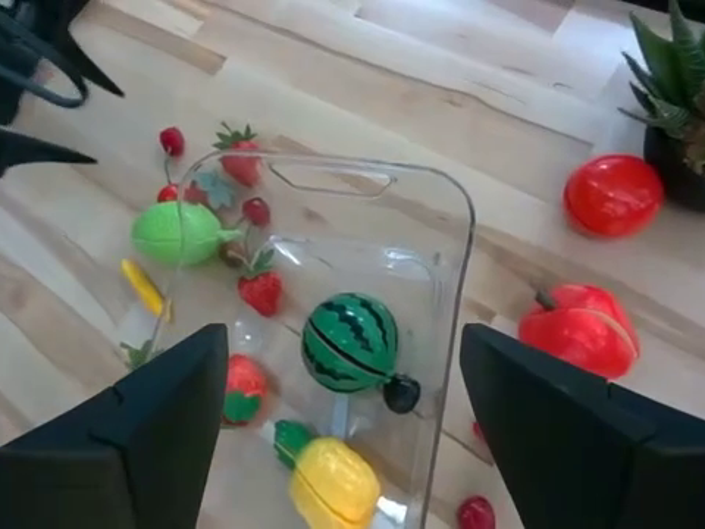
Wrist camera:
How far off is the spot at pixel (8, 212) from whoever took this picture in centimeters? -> Approx. 42.3 centimeters
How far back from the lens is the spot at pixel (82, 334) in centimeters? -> Approx. 37.2 centimeters
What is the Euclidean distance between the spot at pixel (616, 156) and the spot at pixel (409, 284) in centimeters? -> Approx. 15.5 centimeters
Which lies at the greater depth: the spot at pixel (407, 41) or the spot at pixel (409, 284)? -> The spot at pixel (407, 41)
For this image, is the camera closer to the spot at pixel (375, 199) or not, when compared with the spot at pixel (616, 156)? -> No
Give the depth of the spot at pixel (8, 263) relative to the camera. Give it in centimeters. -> Approx. 40.5 centimeters
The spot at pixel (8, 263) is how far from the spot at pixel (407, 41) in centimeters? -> Approx. 40.6 centimeters
